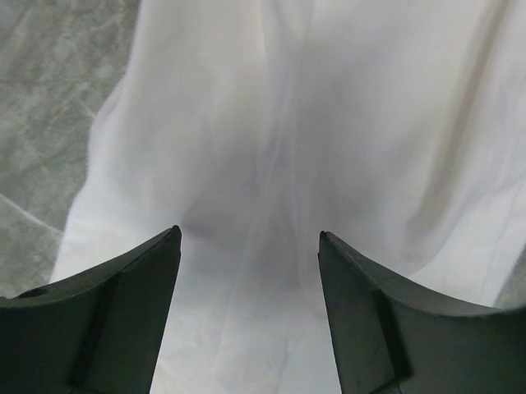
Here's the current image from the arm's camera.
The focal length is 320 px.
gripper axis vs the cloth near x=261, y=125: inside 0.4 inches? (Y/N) N
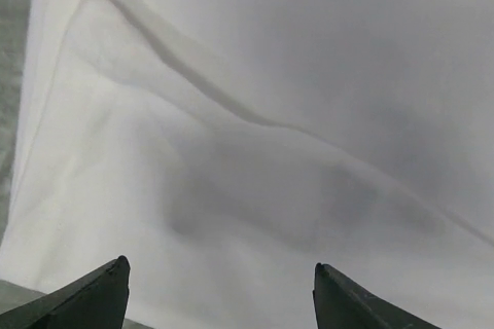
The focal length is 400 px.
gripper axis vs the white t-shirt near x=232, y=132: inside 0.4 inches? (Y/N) N
